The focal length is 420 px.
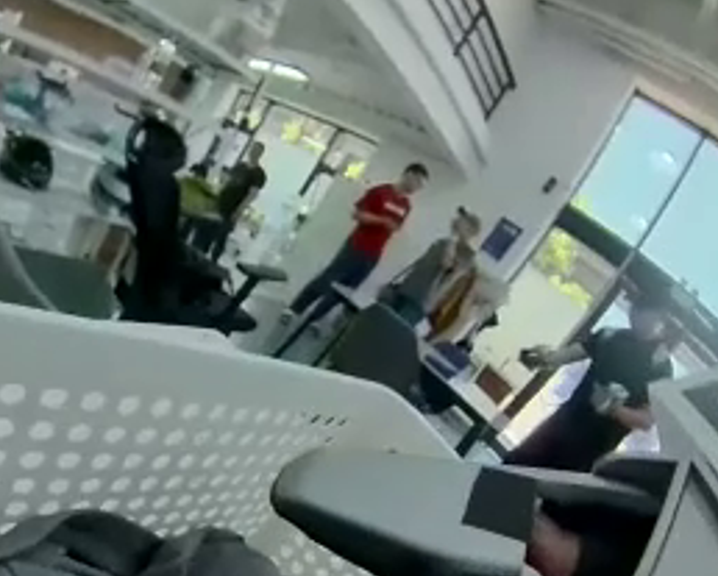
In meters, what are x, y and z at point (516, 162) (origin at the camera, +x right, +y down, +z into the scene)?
(1.843, -1.443, 5.295)

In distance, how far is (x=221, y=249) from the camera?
510.2 centimetres

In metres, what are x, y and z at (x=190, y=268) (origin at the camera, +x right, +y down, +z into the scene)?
(-0.647, -0.096, 1.609)

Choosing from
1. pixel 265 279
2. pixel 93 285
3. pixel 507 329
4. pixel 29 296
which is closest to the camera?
pixel 29 296

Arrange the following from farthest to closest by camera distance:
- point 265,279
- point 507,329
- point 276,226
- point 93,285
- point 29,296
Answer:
point 276,226, point 507,329, point 93,285, point 265,279, point 29,296

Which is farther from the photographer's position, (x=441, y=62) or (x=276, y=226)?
(x=276, y=226)

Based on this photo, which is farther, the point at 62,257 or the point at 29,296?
the point at 62,257

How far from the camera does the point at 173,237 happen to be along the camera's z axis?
4.701 feet

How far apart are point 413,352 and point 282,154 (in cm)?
524.3

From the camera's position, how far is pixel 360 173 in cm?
599.0

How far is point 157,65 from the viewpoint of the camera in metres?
2.255

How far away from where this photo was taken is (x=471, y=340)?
200.95 inches

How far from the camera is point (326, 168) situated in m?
6.433

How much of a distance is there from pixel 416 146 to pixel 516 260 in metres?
1.877

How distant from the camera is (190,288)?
5.376ft

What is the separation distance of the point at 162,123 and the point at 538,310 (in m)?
4.679

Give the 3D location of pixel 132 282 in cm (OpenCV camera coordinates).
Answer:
(-87.1, -5.3, 152.0)

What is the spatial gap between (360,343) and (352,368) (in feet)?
0.441

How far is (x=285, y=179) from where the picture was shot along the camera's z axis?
6.466 m

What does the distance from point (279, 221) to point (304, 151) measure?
3.628ft

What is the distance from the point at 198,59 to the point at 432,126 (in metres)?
2.492

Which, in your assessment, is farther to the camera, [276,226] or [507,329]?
[276,226]

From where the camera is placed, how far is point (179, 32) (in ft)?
7.656
